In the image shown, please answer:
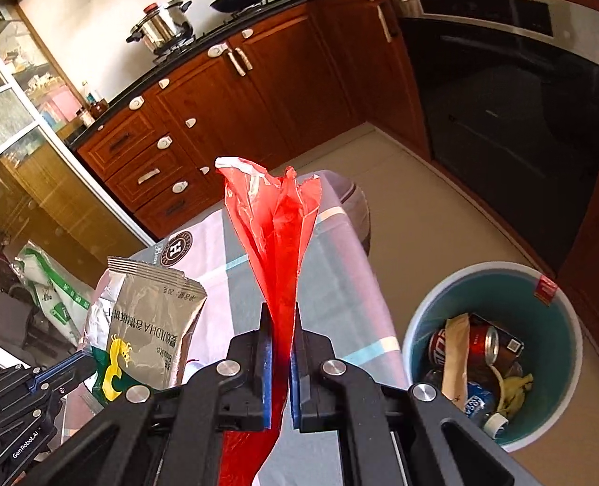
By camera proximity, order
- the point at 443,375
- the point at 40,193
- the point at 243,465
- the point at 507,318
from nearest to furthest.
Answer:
the point at 243,465 → the point at 443,375 → the point at 507,318 → the point at 40,193

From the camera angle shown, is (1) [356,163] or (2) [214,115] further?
(1) [356,163]

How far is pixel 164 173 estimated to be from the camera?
3.954 feet

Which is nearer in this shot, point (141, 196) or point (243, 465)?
point (243, 465)

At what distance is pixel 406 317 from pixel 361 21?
3.116 feet

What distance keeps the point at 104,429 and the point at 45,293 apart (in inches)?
52.67

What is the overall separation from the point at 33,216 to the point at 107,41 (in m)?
1.11

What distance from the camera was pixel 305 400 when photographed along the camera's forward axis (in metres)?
0.07

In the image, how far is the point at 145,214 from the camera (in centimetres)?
129.5

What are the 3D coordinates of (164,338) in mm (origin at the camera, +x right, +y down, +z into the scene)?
(-76, 55, 146)

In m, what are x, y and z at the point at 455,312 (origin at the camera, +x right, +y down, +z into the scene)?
(0.225, 0.099, 0.365)

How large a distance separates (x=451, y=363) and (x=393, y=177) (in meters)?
0.95

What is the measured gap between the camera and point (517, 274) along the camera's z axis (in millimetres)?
291

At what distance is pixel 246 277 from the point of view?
1.313ft

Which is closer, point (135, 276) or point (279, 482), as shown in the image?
point (135, 276)

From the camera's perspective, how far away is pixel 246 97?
1.10 meters

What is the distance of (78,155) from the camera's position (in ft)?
3.25

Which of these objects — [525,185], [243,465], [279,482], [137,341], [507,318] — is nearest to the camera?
[243,465]

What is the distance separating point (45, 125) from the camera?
80.5 cm

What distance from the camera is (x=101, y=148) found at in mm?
1020

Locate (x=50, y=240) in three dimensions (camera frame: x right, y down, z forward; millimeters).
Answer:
(-948, -8, 803)

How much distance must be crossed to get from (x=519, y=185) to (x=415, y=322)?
0.52m

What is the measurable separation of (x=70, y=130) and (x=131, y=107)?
41.6 cm
